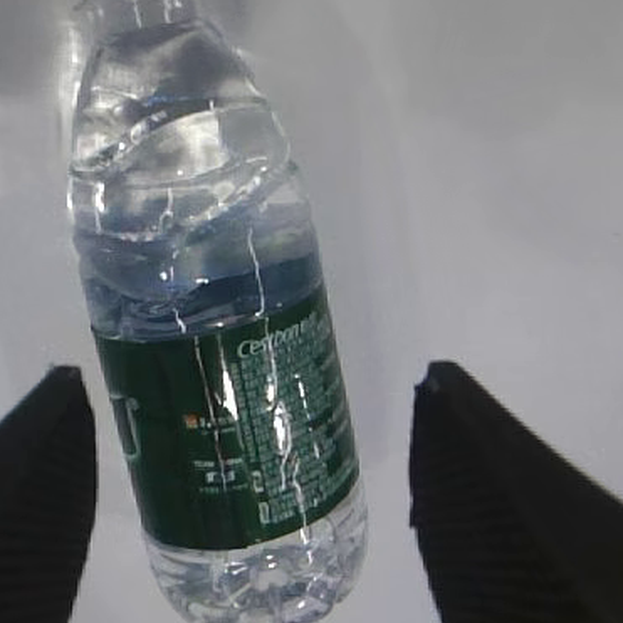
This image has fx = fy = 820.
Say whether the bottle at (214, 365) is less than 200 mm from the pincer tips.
Yes
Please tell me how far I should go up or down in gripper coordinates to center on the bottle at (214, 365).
35 mm down
